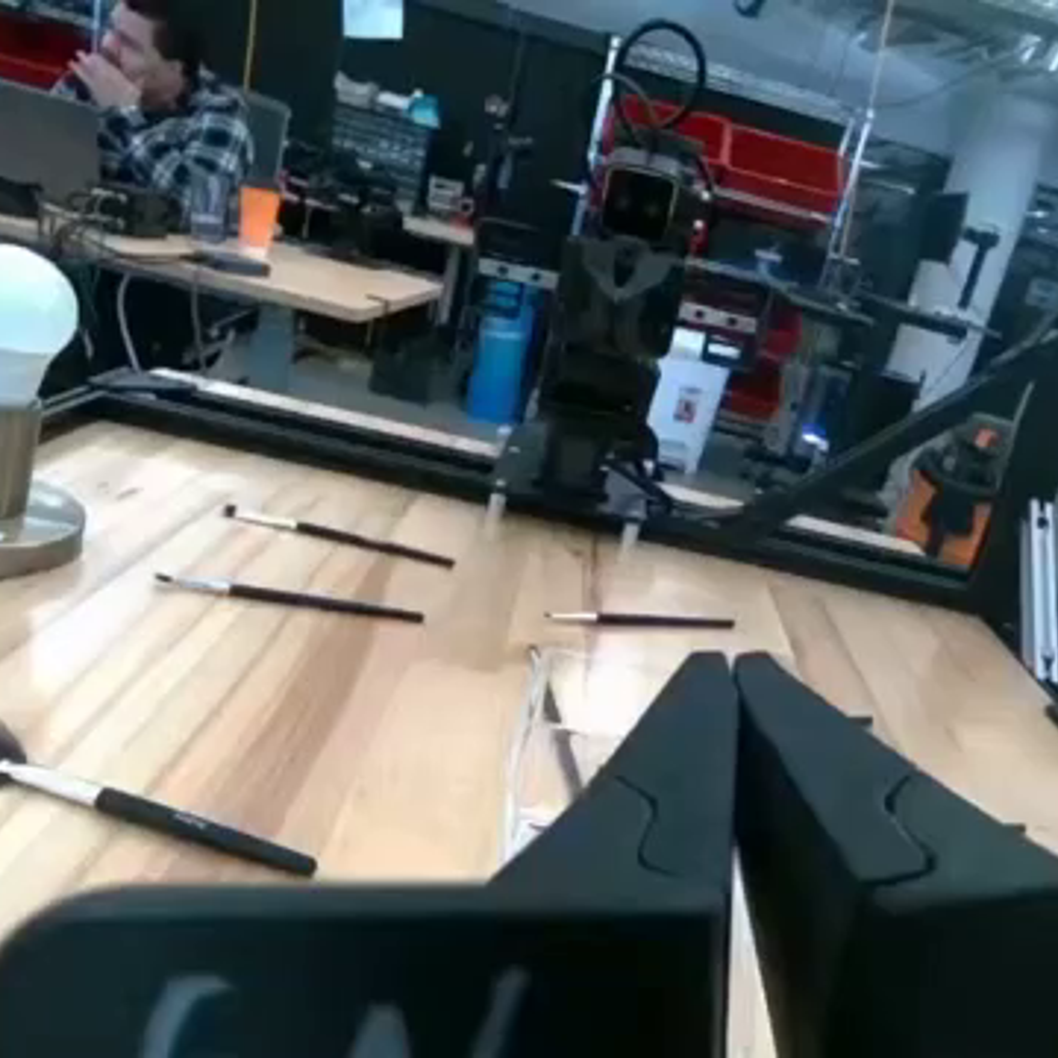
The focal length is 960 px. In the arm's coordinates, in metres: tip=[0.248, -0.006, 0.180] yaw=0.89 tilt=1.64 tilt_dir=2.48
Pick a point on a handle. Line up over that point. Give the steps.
Handle: at (124, 806)
Where the gripper would land: below the image
Error right in the image ≈ -0.156 m
Error up in the image ≈ 0.201 m
Image right, in the arm's axes = (cos(yaw), sin(yaw)) = (cos(0.89), sin(0.89)) = (0.629, 0.777)
Image up, in the arm's axes = (-sin(yaw), cos(yaw)) = (-0.777, 0.629)
Move = error right * image right + error up * image up = -0.156 * (0.629, 0.777) + 0.201 * (-0.777, 0.629) = (-0.254, 0.005) m
New position = tip + move = (0.248, -0.006) + (-0.254, 0.005) = (-0.006, -0.001) m
Distance to move = sqrt((-0.254)^2 + 0.005^2) = 0.254 m
Lined up already (within 0.02 m)? 0.254 >= 0.02, so no
